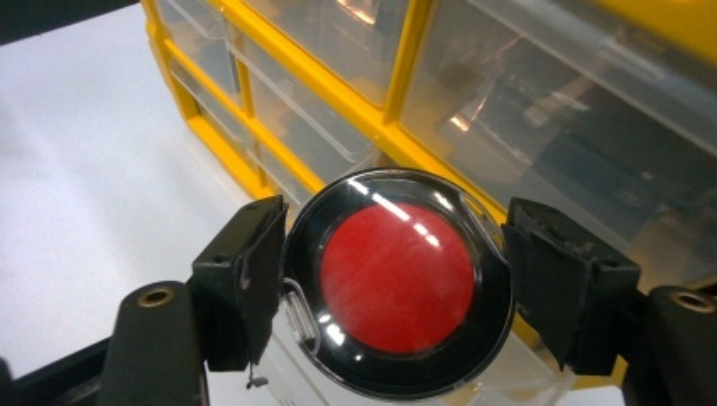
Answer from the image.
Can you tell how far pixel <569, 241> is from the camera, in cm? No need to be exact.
I'd say 7 centimeters.
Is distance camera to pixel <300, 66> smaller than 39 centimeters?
Yes.
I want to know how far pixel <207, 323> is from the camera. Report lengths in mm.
Close to 69 millimeters.
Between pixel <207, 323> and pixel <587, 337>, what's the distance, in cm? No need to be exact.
Close to 7 centimeters.
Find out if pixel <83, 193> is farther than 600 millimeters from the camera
No.
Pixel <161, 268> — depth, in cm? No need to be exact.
Somewhere near 33 centimeters.
